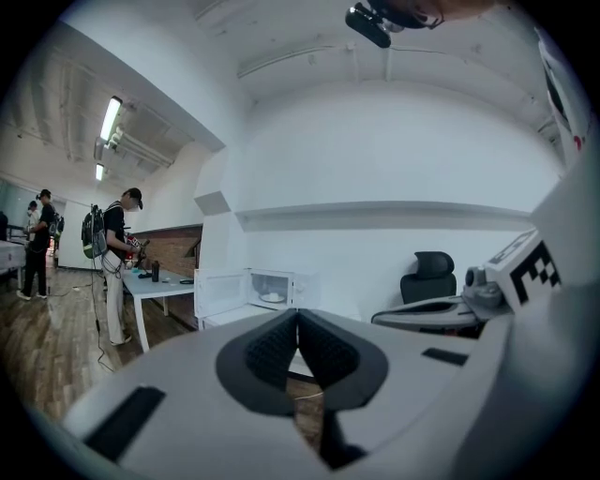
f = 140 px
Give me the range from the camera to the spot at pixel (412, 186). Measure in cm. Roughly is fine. Approximately 79 cm.
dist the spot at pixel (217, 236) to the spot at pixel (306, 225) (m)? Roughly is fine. Close to 0.82 m.
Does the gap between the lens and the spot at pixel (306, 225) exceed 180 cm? No.
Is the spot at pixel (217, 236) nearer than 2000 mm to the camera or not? Yes.
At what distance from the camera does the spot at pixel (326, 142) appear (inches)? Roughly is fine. Roughly 40 in from the viewpoint.
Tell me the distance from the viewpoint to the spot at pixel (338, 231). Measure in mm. Maybe 1057 mm.
